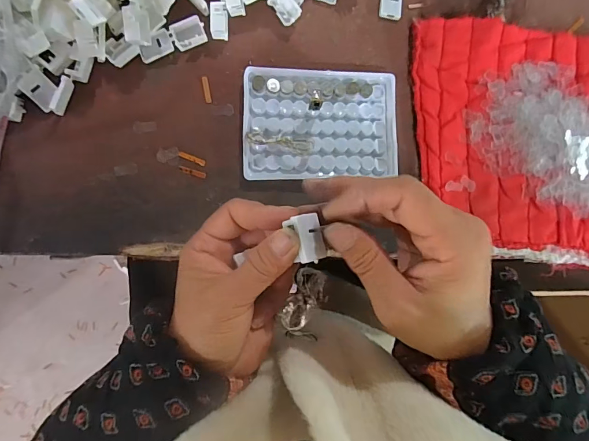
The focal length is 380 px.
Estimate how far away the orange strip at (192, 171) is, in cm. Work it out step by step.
Endpoints: (178, 167), (206, 176)
True span ≈ 2.4 cm
Apparent span = √((206 − 178)² + (176 − 167)²) = 29 px
Distance = focal length × true span / apparent span = 380 × 2.4 / 29 = 31.4 cm
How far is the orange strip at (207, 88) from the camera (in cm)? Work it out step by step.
Endpoints: (204, 76), (208, 103)
True span ≈ 2.3 cm
Apparent span = √((208 − 204)² + (103 − 76)²) = 27 px
Distance = focal length × true span / apparent span = 380 × 2.3 / 27 = 32.4 cm
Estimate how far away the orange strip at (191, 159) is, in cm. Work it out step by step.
Endpoints: (177, 152), (206, 164)
True span ≈ 2.5 cm
Apparent span = √((206 − 177)² + (164 − 152)²) = 31 px
Distance = focal length × true span / apparent span = 380 × 2.5 / 31 = 30.6 cm
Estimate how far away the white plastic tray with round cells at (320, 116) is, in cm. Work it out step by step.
Endpoints: (242, 123), (396, 123)
True span ≈ 13.0 cm
Apparent span = 396 − 242 = 154 px
Distance = focal length × true span / apparent span = 380 × 13.0 / 154 = 32.1 cm
